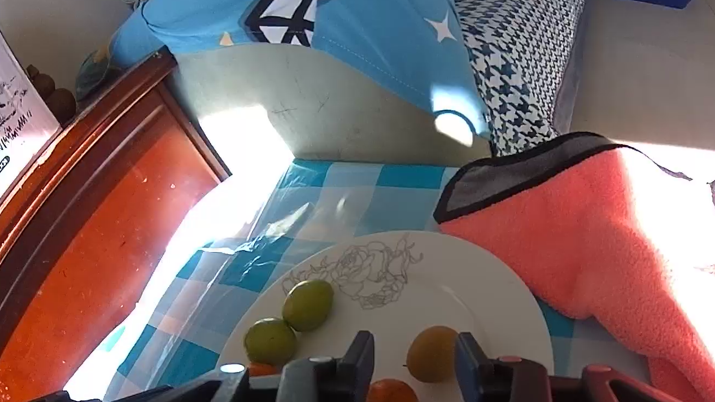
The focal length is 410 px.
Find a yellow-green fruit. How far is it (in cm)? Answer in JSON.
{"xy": [430, 353], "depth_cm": 18.9}
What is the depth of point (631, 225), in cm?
19.2
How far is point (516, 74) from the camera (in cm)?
35.7
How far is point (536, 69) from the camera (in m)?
0.463
